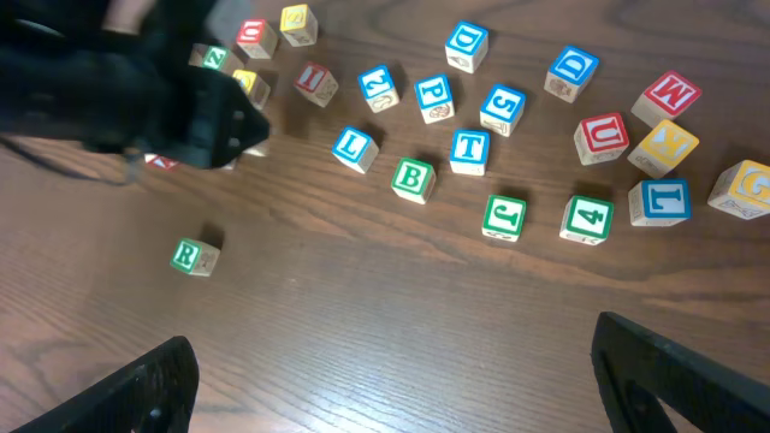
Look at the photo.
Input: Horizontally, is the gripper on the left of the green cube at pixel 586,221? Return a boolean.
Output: true
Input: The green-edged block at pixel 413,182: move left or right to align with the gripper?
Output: left
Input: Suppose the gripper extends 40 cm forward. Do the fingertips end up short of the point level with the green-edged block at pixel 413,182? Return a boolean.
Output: false
